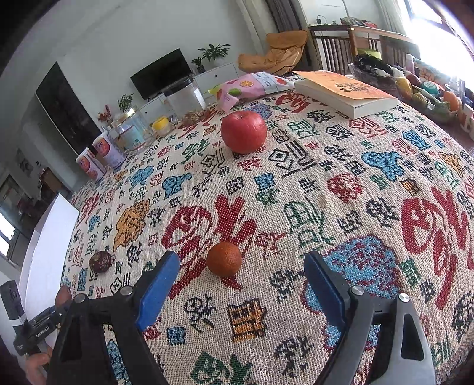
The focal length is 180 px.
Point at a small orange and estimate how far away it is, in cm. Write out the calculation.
Location: (224, 256)
Endpoints: (209, 250), (239, 268)
Span in the image = √((239 - 209)² + (268 - 250)²) = 35 px
Physical span ≈ 3.1 cm
Distance = focal length · physical span / span in the image = 180 · 3.1 / 35 = 15.9 cm
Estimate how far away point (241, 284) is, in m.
0.154
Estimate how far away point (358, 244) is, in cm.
13.5
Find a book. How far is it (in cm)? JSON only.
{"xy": [348, 95], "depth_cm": 22.9}
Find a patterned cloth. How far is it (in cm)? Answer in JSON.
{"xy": [377, 191], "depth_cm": 15.6}
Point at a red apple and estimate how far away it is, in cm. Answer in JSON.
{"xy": [242, 128], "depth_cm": 23.1}
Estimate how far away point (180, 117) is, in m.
0.435
